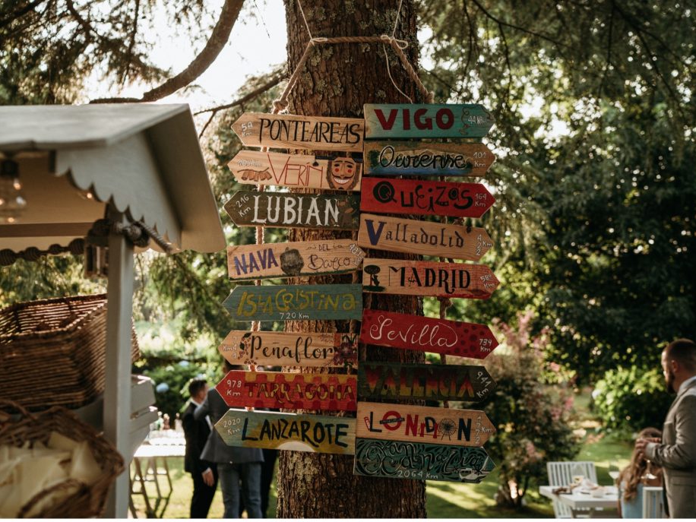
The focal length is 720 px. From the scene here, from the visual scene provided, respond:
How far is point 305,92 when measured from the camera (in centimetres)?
296

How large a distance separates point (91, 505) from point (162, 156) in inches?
39.0

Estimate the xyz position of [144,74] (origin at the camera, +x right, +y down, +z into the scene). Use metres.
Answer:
(-1.32, -1.21, 4.68)

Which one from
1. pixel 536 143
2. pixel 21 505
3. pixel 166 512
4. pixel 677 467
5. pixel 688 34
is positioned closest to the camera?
pixel 21 505

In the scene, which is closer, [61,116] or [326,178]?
[61,116]

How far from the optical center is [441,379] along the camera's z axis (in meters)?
2.68

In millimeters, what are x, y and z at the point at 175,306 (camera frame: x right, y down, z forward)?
(-1493, 395, 6258)

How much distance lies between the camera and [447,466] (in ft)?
8.63

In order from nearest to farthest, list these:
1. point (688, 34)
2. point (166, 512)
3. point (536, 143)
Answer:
point (688, 34) < point (166, 512) < point (536, 143)

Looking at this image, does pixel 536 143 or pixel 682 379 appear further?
pixel 536 143

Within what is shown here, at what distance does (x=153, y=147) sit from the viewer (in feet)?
6.88

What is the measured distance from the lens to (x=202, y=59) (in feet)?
13.1

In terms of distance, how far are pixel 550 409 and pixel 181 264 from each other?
15.9ft

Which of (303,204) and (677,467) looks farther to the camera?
(677,467)

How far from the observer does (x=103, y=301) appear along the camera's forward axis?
229 cm

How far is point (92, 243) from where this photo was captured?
1.92 metres

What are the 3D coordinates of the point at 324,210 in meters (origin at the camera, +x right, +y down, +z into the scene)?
(-0.09, -0.19, 2.77)

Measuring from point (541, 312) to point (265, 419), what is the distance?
9.44 metres

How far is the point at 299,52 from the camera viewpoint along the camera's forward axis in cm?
302

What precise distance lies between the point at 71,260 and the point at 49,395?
12.1 feet

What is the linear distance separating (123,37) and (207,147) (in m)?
0.90

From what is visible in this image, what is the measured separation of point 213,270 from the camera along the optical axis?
7398 millimetres

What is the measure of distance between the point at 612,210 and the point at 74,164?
983 cm
